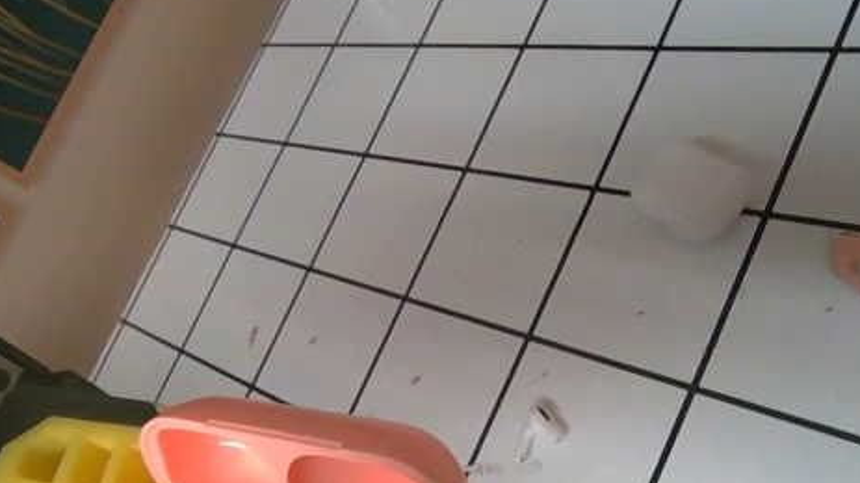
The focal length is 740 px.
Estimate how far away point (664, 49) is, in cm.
45.2
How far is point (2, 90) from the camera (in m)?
0.639
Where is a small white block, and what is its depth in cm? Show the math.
Position in the image: (690, 188)
Edges: (647, 169), (738, 215)
Size in pixels = sqrt((738 - 647)^2 + (215 - 169)^2) = 102 px
Actual size: about 5.6 cm
Depth = focal length * actual size / size in pixels = 740 * 5.6 / 102 = 40.6 cm
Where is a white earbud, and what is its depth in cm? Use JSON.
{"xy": [537, 431], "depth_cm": 41.1}
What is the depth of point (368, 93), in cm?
59.9
